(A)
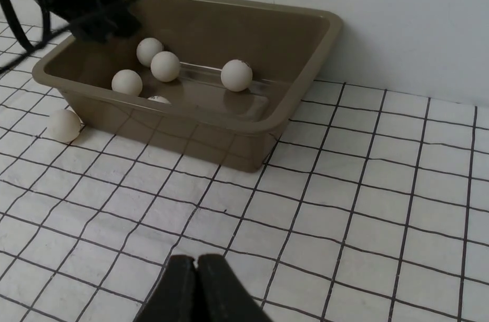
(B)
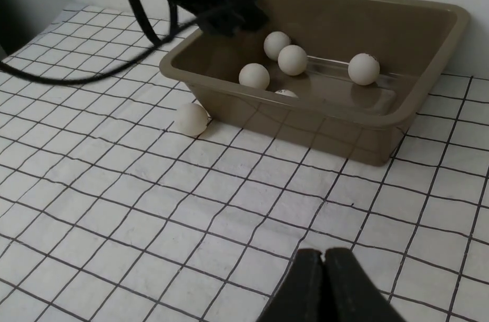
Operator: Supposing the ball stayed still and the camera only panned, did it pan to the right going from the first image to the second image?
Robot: No.
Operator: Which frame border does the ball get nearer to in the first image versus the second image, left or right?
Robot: Left.
